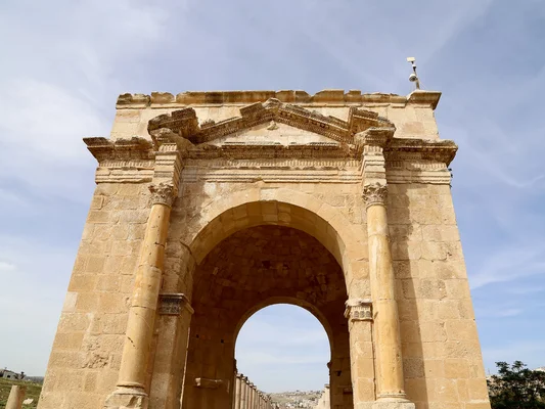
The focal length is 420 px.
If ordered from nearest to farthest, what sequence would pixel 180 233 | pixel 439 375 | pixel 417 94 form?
pixel 439 375 → pixel 180 233 → pixel 417 94

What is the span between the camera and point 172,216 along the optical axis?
7987 millimetres

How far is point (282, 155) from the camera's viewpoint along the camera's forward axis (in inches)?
331

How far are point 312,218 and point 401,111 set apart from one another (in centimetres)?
327

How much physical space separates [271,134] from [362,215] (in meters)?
2.56

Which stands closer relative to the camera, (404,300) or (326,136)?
(404,300)

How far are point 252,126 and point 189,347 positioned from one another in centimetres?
647

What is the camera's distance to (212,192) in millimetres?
8201

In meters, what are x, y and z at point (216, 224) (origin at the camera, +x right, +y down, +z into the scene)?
(-1.08, 0.38, 8.17)

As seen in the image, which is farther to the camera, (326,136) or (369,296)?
(326,136)

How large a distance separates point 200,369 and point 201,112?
6.87 metres

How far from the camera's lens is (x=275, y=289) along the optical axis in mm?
13041

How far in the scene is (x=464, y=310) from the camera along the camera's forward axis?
7.00 meters

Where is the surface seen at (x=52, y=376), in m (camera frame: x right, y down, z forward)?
(-3.56, 2.79, 6.95)

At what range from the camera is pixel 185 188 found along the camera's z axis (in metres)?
8.25

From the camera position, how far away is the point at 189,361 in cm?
1155

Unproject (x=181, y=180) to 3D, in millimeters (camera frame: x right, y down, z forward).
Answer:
(-1773, -470, 8309)

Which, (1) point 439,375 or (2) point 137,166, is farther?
(2) point 137,166

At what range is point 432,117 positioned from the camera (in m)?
9.08

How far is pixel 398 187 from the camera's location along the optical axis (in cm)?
813

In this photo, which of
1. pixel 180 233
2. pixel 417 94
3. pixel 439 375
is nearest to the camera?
pixel 439 375

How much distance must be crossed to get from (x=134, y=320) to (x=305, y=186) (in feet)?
12.5

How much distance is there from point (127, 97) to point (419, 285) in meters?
7.44
